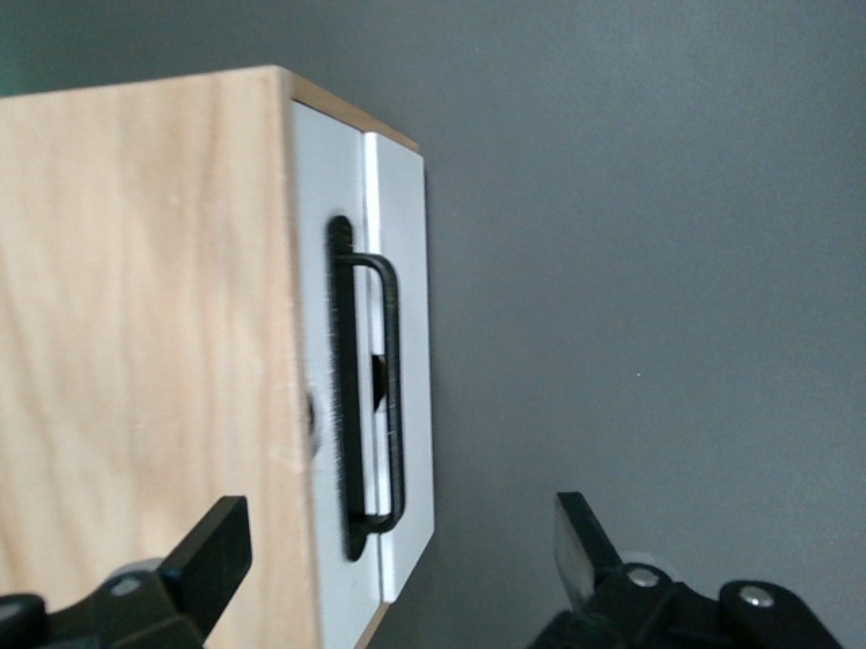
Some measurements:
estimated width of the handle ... 3.7 cm
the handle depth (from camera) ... 31.7 cm
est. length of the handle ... 16.8 cm
